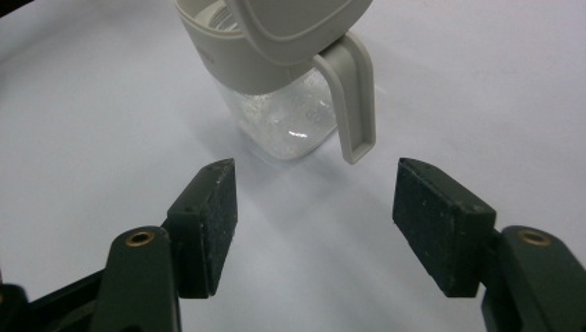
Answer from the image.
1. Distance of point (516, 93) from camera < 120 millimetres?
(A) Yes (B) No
(B) No
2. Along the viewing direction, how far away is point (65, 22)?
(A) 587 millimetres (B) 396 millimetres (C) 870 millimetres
(B) 396 millimetres
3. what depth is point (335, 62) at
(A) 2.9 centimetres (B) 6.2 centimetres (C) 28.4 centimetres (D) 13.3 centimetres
(D) 13.3 centimetres
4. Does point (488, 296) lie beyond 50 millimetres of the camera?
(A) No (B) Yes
(B) Yes
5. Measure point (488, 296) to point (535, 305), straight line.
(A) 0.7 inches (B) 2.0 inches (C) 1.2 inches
(A) 0.7 inches
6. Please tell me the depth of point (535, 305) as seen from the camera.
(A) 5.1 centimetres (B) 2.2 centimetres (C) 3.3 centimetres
(A) 5.1 centimetres
